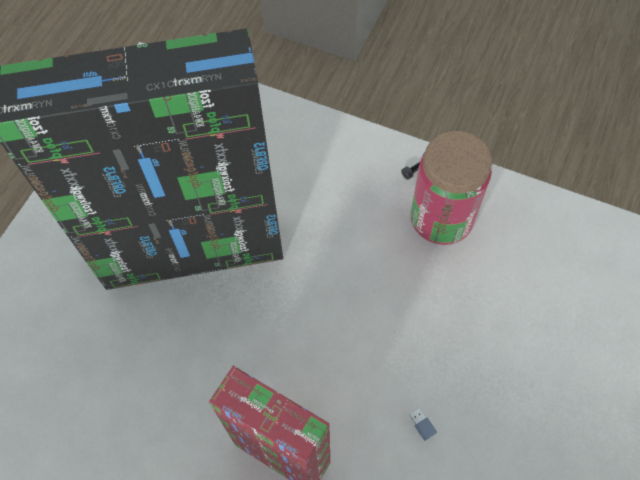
**Estimate the camera's range to the box at (272, 427).
[A] 14.1 inches [B] 22.4 inches**
[B] 22.4 inches

**distance from camera to the plug at (423, 424)?
[A] 17.1 inches [B] 10.1 inches [C] 28.9 inches [D] 48.7 inches**
[C] 28.9 inches

**which one closer to camera, the point at (249, 147) or the point at (191, 253)?
[A] the point at (191, 253) [B] the point at (249, 147)**
[B] the point at (249, 147)

**Roughly how far is the jar at (450, 187) from the box at (272, 427) in the actual scene?
[A] 11.8 inches [B] 53.2 inches [C] 25.1 inches [D] 112.9 inches**
[A] 11.8 inches

